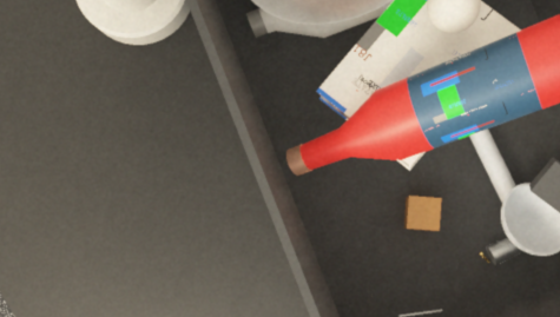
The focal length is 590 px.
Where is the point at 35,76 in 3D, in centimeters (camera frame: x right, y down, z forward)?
(-30.8, -10.3, 82.2)

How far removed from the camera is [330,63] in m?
0.773

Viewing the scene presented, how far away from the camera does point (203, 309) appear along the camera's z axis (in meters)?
0.757

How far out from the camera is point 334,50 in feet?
2.541

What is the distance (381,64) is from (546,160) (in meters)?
0.263

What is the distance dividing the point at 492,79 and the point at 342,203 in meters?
0.287

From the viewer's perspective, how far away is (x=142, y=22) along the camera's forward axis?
77.6 centimetres

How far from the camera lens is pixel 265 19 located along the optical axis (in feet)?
2.393

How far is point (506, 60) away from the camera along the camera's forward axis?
0.514 meters

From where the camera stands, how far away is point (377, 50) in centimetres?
65.6

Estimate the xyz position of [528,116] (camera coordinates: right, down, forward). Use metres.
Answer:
(0.322, -0.056, 0.732)

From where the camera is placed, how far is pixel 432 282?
2.366ft

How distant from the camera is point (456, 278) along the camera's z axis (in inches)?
28.26

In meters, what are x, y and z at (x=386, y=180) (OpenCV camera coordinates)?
(0.137, 0.028, 0.745)
